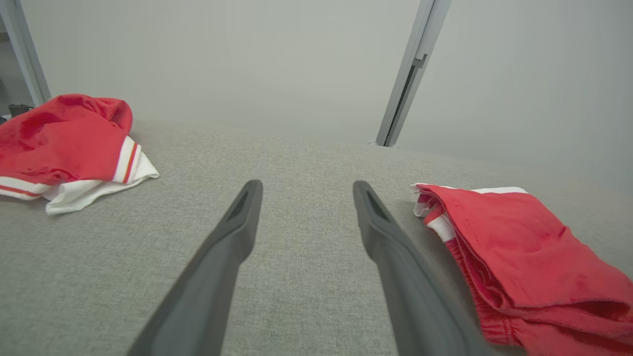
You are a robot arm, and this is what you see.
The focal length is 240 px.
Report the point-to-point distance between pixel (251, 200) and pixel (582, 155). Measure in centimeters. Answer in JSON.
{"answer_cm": 110.5}
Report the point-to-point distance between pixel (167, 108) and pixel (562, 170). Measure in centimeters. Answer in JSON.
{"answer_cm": 126.7}
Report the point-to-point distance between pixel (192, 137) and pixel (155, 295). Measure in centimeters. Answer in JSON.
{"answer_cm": 24.4}
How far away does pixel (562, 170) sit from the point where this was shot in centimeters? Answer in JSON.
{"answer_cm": 77.3}
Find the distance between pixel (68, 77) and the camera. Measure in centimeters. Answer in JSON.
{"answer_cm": 64.9}
